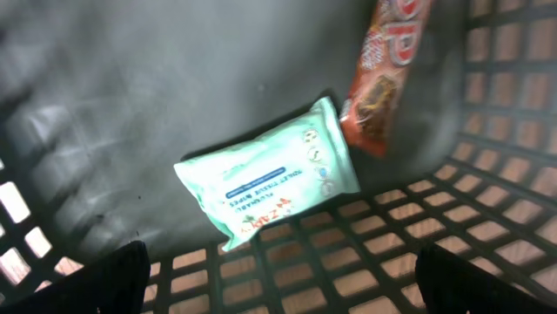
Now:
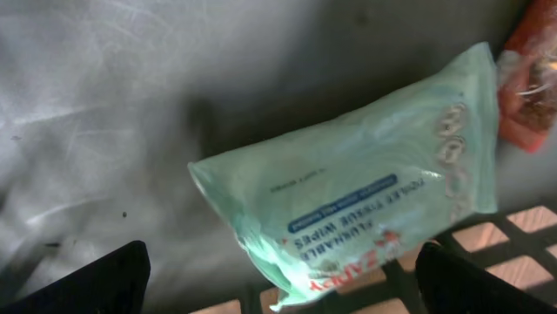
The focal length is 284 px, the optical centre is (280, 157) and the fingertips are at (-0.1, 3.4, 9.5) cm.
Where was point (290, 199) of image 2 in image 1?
[225, 180]
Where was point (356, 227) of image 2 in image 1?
[264, 196]
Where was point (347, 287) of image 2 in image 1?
[267, 236]
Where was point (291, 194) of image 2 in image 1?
[226, 178]
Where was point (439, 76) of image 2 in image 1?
[302, 115]
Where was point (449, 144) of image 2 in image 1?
[314, 150]
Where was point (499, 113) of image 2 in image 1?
[343, 133]
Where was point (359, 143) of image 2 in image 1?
[262, 150]
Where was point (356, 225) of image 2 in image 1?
[264, 195]
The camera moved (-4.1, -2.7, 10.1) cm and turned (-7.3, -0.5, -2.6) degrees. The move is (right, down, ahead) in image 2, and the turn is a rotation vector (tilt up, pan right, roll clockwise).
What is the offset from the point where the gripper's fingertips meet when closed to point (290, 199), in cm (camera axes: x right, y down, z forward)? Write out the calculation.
Same point in image 1: (225, 180)
Lens distortion: small
Without the rotation = (225, 180) rotated by (7.3, 0.5, 2.6) degrees = (227, 141)
Parallax in x = 227 - 290 = -63 px
Pixels from centre = 227 - 280 = -53 px
Depth = (focal length × move right - pixels from centre × move ahead) / parallax = (284 × (-4.1) - (-53) × 10.1) / (-63) = (-1164.4 - (-535.3)) / (-63) = -629.1 / (-63) = 10.0 cm
Right of the camera = (x - centre x) × depth / focal length = (290 - 280) × 10.0 / 284 = 0.4 cm
Down from the camera = (y - centre y) × depth / focal length = (199 - 157) × 10.0 / 284 = 1.5 cm
Offset = (right, down, depth) - fingertips = (0.4, 1.5, 10.0) - (-0.1, 3.4, 9.5) = (0.5, -1.9, 0.5) cm
Would the fingertips close on that exact spot? maybe
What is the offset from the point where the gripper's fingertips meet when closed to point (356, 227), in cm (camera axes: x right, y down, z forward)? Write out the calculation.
Same point in image 1: (264, 196)
Lens distortion: small
Without the rotation = (264, 196) rotated by (7.3, 0.5, 2.6) degrees = (266, 159)
Parallax in x = 266 - 356 = -90 px
Pixels from centre = 266 - 280 = -14 px
Depth = (focal length × move right - pixels from centre × move ahead) / parallax = (284 × (-4.1) - (-14) × 10.1) / (-90) = (-1164.4 - (-141.4)) / (-90) = -1023 / (-90) = 11.4 cm
Right of the camera = (x - centre x) × depth / focal length = (356 - 280) × 11.4 / 284 = 3.1 cm
Down from the camera = (y - centre y) × depth / focal length = (227 - 157) × 11.4 / 284 = 2.8 cm
Offset = (right, down, depth) - fingertips = (3.1, 2.8, 11.4) - (-0.1, 3.4, 9.5) = (3.2, -0.6, 1.9) cm
Would the fingertips close on that exact spot? no
